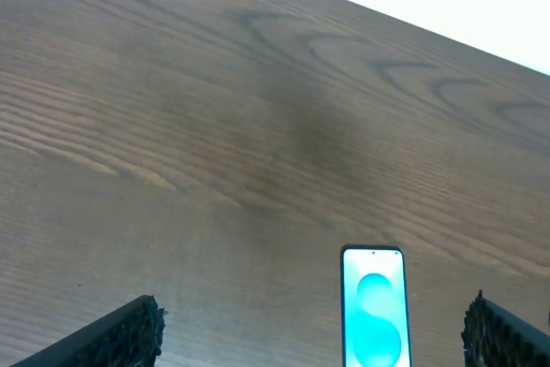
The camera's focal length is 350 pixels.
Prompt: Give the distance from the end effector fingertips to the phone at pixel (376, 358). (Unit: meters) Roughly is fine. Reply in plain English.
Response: Around 0.31 m, I'd say.

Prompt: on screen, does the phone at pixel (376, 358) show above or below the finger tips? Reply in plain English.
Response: In the photo, the phone at pixel (376, 358) is below the finger tips.

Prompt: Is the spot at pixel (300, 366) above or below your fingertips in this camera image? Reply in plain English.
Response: In the camera image, the spot at pixel (300, 366) is below the fingertips.

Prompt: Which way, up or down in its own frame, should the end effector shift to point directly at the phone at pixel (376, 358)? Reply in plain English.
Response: It's down in the gripper's frame.

